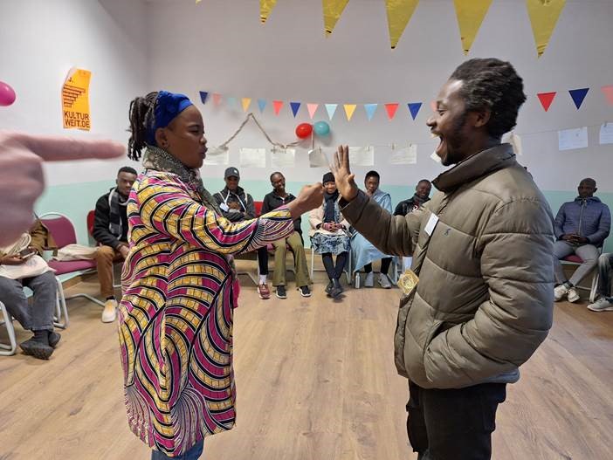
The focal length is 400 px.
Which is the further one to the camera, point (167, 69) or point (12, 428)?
point (167, 69)

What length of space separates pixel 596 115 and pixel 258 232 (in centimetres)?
551

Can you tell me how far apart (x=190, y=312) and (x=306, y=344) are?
1951mm

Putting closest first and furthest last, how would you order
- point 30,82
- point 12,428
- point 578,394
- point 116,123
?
point 12,428 → point 578,394 → point 30,82 → point 116,123

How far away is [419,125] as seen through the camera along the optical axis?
18.1 ft

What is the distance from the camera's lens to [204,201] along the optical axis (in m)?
1.29

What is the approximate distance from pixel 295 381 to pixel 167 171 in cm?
175

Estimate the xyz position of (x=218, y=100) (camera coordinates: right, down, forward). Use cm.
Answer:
(-124, -183, 566)

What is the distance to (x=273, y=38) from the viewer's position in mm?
5477

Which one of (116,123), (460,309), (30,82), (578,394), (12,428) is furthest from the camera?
(116,123)

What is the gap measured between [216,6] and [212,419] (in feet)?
18.3

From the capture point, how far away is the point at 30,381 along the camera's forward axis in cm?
241

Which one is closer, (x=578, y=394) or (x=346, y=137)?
(x=578, y=394)

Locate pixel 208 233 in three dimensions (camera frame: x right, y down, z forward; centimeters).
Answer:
(-27, 1, 109)

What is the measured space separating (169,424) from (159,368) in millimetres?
175

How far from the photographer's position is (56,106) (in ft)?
12.5

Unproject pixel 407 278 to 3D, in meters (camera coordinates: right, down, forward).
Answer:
(0.32, 0.15, 1.26)

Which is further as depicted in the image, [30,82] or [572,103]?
[572,103]

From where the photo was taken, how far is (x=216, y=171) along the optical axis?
5.85 m

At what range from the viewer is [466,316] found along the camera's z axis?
3.51 feet

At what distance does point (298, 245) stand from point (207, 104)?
2714 mm

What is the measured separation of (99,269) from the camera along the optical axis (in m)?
3.53

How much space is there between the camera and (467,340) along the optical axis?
1.01 metres
